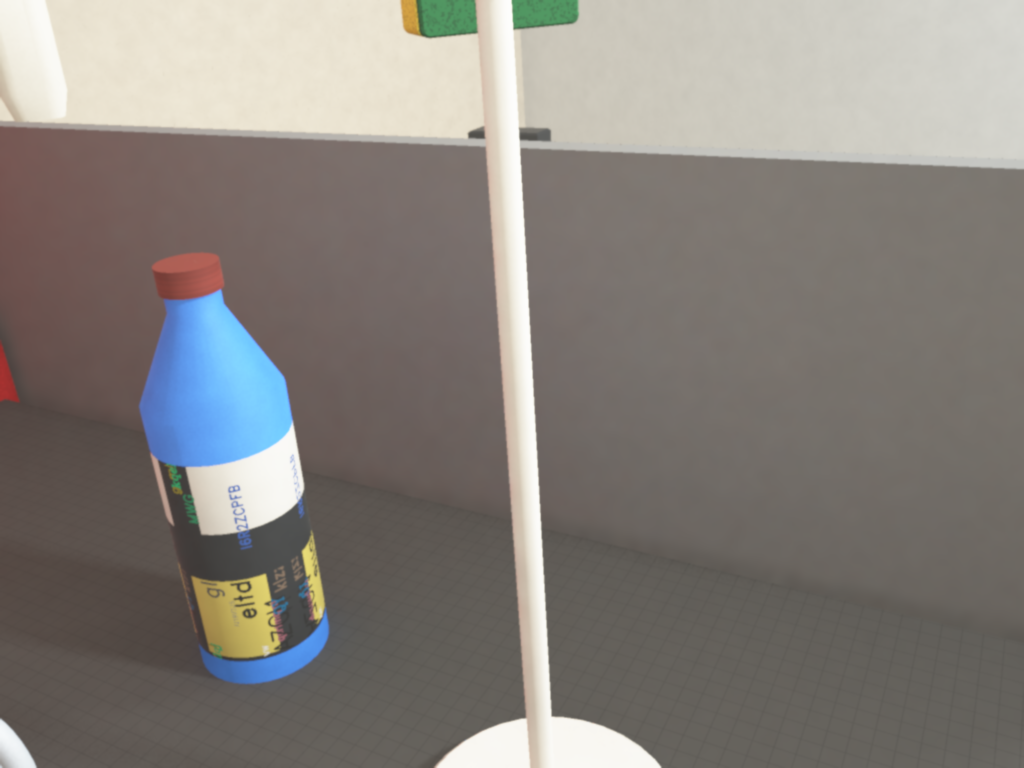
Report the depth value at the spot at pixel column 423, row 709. The camera is separated from the spot at pixel column 423, row 709 by 47.5cm.
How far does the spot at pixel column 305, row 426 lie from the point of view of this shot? The spot at pixel column 305, row 426 is at a depth of 71.2cm.
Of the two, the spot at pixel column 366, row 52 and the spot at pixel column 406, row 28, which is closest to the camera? In this photo, of the spot at pixel column 366, row 52 and the spot at pixel column 406, row 28, the one closer to the camera is the spot at pixel column 406, row 28.
